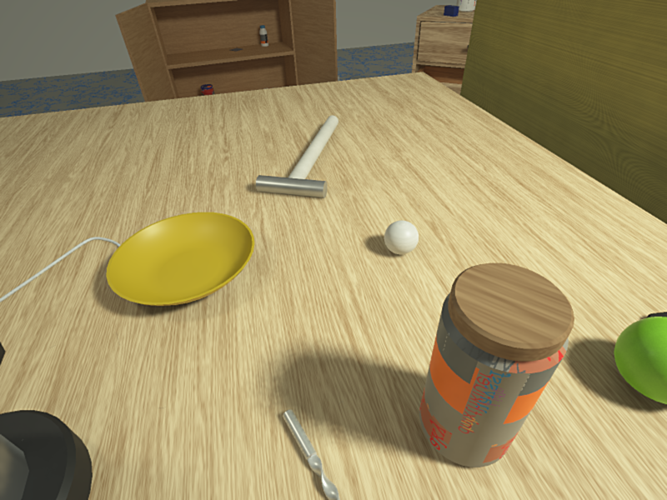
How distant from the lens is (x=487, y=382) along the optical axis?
21.7cm

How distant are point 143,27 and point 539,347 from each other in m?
2.164

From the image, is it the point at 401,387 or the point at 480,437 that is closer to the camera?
the point at 480,437

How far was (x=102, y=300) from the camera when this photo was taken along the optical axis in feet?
1.442

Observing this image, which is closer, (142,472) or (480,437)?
(480,437)

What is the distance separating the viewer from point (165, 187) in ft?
2.095

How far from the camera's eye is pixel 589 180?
1.997 feet

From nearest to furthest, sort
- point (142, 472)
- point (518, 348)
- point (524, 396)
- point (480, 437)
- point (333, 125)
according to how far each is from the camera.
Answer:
point (518, 348) < point (524, 396) < point (480, 437) < point (142, 472) < point (333, 125)

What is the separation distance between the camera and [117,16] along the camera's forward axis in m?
1.557

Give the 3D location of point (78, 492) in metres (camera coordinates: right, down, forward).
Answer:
(-0.181, 0.172, 0.269)

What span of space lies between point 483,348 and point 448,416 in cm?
7.9

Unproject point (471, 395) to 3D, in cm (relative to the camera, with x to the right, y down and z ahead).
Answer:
(8.4, 8.8, 23.0)

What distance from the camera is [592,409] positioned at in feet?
1.053

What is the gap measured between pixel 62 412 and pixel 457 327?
0.346 metres

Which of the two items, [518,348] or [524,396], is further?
[524,396]

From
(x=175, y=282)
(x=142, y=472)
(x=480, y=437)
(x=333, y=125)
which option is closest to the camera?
(x=480, y=437)

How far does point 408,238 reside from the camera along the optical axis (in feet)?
1.496

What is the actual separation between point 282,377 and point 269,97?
814 mm

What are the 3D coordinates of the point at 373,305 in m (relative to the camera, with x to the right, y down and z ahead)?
(0.044, 0.061, 0.419)

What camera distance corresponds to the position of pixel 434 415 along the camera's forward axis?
27.5 cm

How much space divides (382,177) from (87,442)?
20.30 inches

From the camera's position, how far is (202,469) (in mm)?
295

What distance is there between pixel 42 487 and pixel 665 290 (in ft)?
1.976
